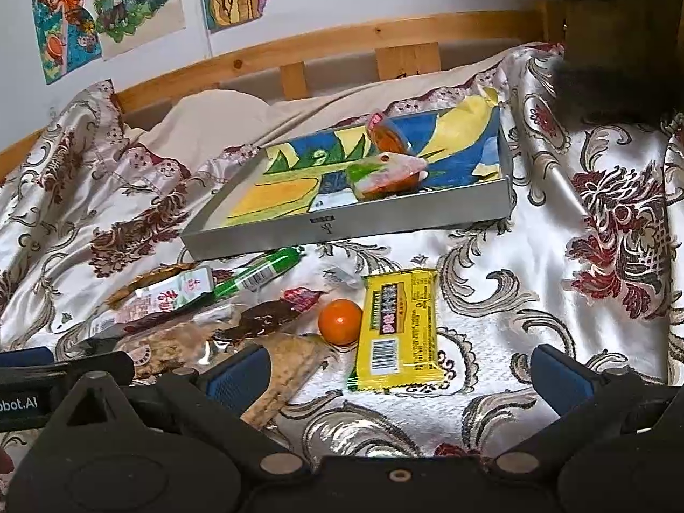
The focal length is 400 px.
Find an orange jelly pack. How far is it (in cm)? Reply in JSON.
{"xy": [390, 138], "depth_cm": 43.6}
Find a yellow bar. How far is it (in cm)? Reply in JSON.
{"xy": [398, 329], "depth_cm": 26.5}
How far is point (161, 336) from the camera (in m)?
0.27
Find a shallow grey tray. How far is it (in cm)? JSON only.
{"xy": [342, 224], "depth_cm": 36.1}
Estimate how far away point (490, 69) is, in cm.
59.1
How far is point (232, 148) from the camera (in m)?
0.61
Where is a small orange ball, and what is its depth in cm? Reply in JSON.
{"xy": [340, 321], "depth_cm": 28.0}
